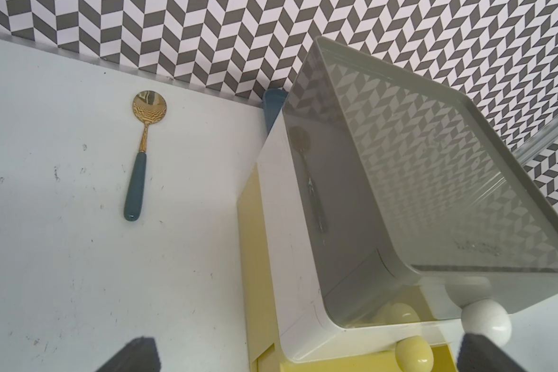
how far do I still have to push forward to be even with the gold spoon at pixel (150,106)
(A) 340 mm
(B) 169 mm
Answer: (A)
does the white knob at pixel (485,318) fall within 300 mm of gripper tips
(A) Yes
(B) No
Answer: (A)
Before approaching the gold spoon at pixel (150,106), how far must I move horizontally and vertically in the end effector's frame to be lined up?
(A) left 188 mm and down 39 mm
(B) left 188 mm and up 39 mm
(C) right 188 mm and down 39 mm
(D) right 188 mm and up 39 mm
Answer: (A)
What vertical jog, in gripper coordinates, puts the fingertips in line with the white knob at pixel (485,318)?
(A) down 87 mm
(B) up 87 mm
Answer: (A)
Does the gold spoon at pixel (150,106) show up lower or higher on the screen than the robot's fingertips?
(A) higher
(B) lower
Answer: (A)
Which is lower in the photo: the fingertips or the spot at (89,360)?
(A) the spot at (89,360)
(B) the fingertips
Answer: (A)
